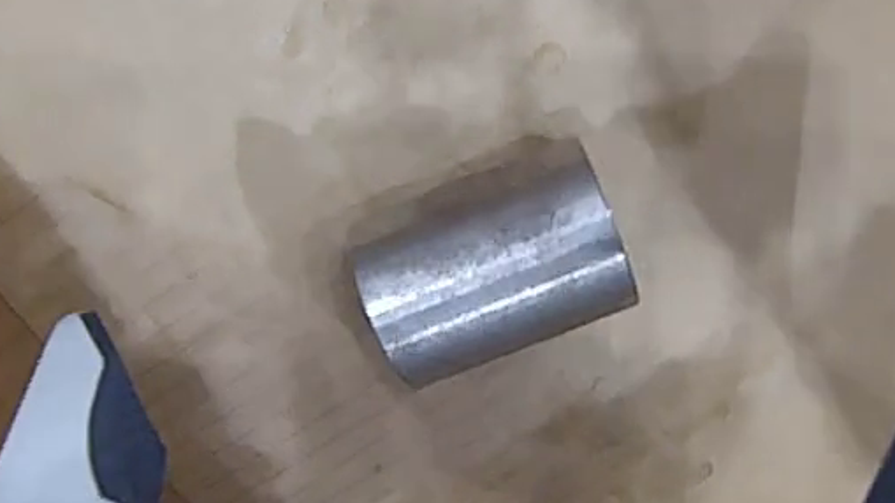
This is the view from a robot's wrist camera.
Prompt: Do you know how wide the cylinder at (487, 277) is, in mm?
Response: About 32 millimeters.

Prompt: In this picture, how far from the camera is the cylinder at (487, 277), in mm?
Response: About 165 millimeters.

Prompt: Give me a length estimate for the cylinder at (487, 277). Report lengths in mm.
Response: About 51 millimeters.

